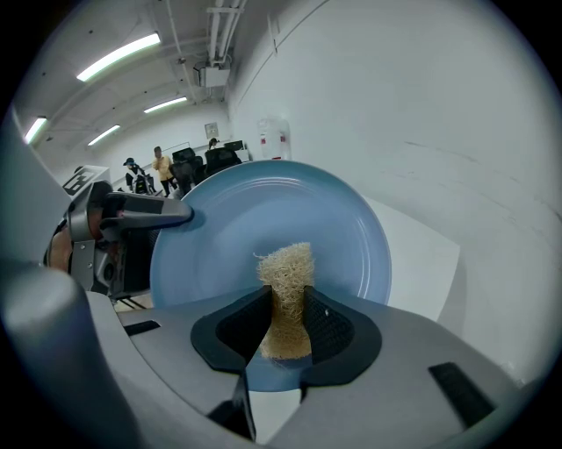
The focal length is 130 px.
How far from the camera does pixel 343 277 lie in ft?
0.44

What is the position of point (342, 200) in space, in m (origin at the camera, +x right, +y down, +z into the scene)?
(0.063, -0.026, 0.146)

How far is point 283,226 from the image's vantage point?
0.14 m

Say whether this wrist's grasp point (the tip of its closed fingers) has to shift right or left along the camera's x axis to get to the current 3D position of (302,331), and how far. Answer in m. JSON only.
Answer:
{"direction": "right", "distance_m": 0.020}

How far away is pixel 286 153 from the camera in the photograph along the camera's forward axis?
133.9 centimetres

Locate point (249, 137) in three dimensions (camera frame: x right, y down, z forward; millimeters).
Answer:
(-741, -1693, 2297)

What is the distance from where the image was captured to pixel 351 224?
143mm

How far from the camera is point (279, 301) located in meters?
0.10

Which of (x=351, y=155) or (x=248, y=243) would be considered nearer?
(x=248, y=243)

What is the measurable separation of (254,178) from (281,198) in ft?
0.13

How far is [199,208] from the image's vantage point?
0.434ft

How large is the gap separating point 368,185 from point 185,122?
5.58m

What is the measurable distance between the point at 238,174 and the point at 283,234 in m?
0.08

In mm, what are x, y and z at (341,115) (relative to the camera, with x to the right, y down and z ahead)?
(325, -657, 644)

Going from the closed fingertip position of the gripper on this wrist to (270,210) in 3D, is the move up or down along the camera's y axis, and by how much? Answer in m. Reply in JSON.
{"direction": "up", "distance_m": 0.067}

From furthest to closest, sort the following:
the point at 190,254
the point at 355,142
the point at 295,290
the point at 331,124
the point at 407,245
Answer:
the point at 331,124
the point at 355,142
the point at 407,245
the point at 190,254
the point at 295,290

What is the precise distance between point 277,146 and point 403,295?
1470mm

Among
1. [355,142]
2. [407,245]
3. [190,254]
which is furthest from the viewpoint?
[355,142]

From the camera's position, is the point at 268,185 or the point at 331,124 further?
the point at 331,124

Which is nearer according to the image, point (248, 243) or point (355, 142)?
point (248, 243)

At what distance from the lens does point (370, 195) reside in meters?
0.69

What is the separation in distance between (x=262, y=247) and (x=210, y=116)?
220.05 inches

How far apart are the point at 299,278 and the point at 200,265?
10.3 cm

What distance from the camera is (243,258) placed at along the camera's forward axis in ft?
0.43

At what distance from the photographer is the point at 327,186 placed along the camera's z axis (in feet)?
0.48

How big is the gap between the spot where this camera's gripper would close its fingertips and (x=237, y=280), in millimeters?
48

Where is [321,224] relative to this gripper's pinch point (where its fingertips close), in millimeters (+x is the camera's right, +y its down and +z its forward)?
(45, -51, 39)
